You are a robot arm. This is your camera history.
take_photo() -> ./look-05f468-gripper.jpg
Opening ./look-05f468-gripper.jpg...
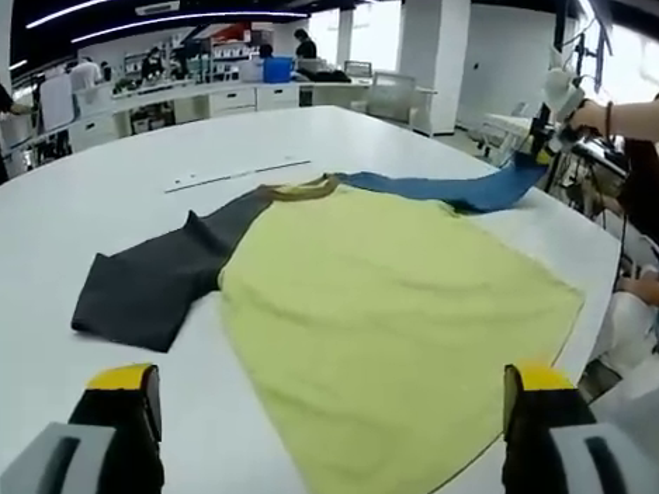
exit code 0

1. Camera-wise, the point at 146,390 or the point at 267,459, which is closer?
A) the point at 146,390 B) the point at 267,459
A
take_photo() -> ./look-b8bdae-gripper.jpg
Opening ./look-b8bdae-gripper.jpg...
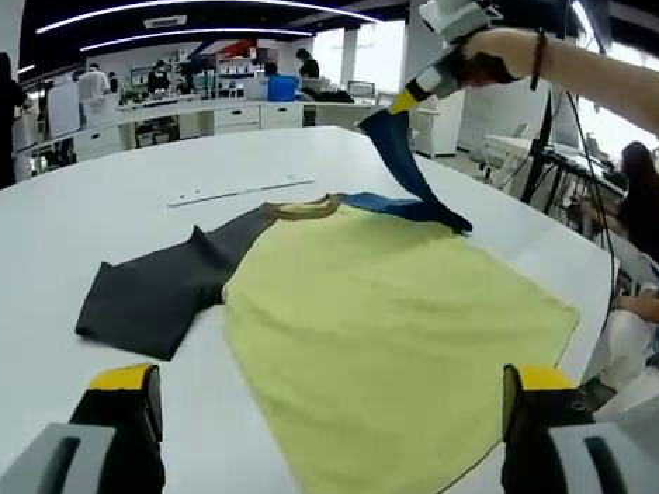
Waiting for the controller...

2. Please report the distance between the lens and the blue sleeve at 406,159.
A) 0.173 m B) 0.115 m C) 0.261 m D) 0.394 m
D
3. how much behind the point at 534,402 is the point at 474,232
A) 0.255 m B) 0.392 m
B
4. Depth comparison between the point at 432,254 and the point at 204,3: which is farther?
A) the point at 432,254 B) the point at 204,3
B
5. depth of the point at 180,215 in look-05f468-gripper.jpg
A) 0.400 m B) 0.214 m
A
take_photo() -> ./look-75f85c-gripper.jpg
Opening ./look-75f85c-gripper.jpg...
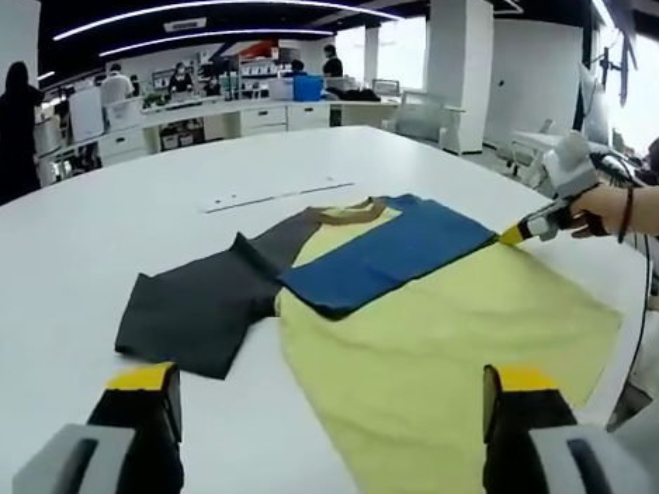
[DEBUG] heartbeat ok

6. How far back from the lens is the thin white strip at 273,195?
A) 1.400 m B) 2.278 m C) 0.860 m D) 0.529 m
D
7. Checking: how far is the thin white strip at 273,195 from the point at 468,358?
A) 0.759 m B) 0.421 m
B
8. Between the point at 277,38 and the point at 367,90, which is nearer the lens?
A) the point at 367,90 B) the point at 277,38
A
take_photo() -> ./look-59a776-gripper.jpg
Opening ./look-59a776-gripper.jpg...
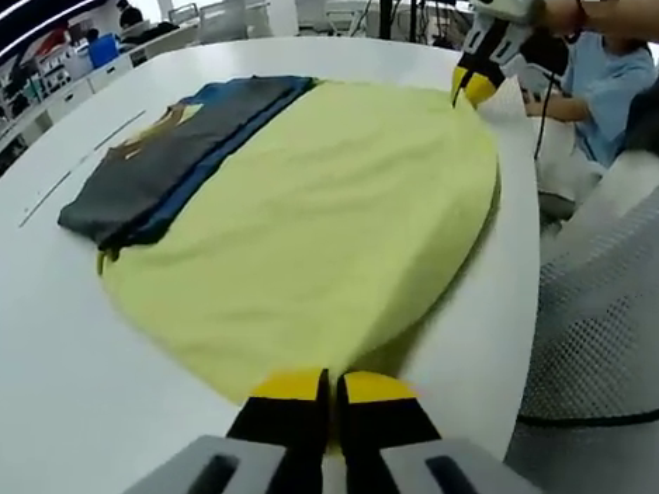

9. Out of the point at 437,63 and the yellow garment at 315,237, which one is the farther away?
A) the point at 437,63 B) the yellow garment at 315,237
A
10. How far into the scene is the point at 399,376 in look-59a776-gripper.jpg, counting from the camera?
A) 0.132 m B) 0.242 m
A
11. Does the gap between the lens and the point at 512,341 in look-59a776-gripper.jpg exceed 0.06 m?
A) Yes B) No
A
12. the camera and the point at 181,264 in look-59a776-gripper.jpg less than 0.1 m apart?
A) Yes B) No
B
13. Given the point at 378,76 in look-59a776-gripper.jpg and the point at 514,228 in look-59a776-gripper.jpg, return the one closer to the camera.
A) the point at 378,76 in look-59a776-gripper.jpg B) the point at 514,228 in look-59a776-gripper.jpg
B
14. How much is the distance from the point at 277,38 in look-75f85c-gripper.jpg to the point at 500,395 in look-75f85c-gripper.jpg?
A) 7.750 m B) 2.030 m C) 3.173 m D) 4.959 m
A
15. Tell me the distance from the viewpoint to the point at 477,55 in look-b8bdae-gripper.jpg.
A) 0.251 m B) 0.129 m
A
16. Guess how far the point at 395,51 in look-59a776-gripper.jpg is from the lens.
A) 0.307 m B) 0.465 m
B
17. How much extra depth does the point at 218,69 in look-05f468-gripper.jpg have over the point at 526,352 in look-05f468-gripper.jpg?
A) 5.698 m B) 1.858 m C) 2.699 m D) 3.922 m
D
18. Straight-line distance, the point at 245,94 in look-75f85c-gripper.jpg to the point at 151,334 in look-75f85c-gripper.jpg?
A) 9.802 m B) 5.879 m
B
